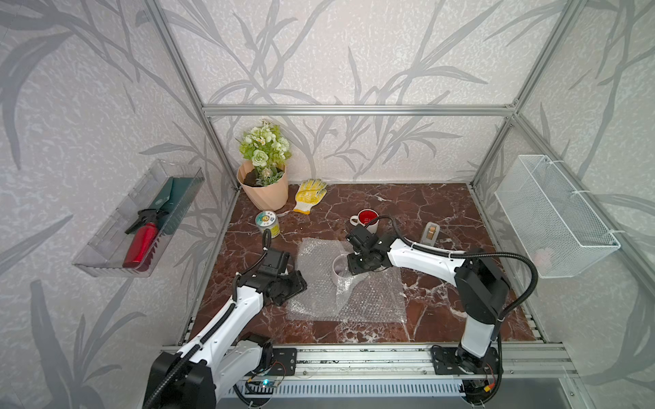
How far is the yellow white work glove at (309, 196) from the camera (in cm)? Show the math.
Real size ≈ 12.6 cm
Endpoints: (297, 191), (321, 200)
Apparent size = √((321 − 297)² + (200 − 191)²) = 26 px
Focal length ≈ 250 px
Depth = focal length × real size ÷ apparent size = 250 × 12.6 ÷ 26 = 121.2 cm
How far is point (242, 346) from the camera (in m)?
0.622
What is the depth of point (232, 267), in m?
0.950
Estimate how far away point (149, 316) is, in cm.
73.7
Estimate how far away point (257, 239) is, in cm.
103.4
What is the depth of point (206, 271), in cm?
99.3
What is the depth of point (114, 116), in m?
0.624
